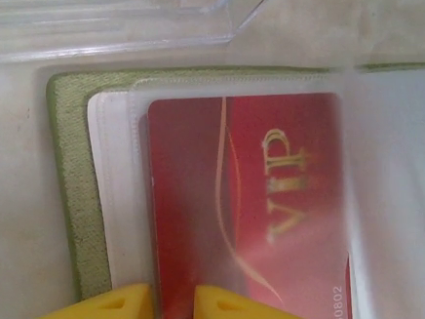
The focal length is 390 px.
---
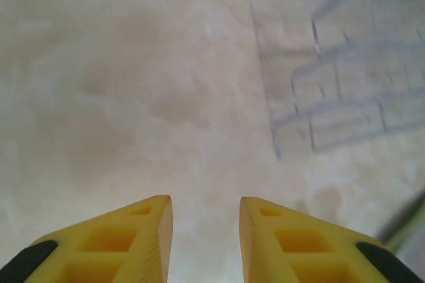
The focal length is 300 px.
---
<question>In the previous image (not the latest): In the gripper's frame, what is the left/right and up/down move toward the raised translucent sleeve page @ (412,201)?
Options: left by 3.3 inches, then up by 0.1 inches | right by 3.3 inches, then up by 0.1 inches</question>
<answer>right by 3.3 inches, then up by 0.1 inches</answer>
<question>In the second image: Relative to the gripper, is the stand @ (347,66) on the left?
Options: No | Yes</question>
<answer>No</answer>
